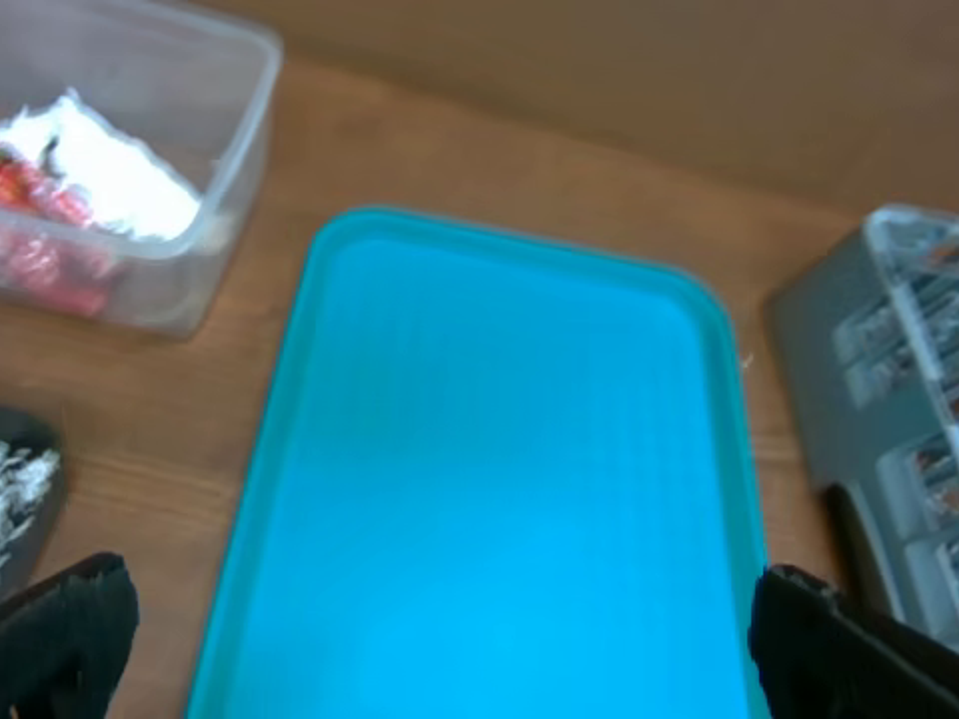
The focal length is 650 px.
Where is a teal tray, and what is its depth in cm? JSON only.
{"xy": [494, 558], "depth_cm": 36.0}
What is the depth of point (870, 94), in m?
0.499
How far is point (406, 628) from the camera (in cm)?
33.3
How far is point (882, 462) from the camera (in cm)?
38.9
